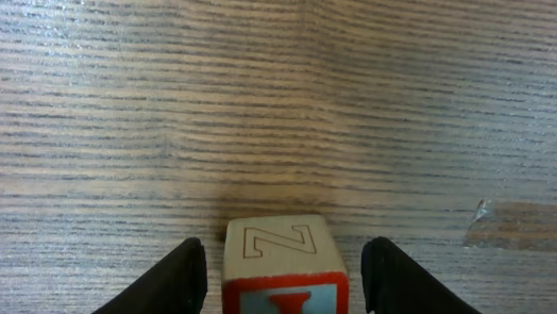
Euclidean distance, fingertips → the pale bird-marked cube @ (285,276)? 13 mm
